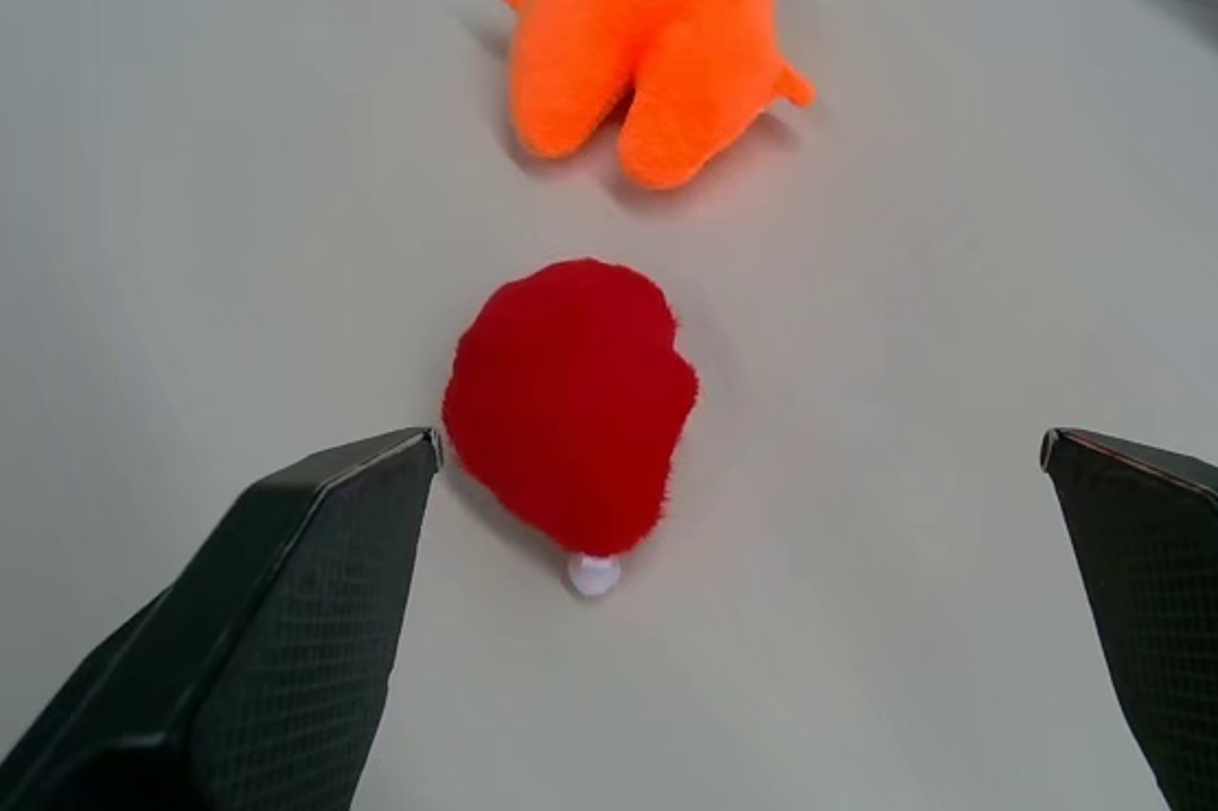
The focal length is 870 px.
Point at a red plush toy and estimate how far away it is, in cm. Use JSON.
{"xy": [572, 402], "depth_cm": 21.2}
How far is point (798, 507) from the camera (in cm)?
24.7
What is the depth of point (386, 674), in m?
0.09
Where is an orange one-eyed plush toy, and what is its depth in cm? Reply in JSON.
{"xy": [645, 18], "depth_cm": 27.3}
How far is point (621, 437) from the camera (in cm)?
21.4
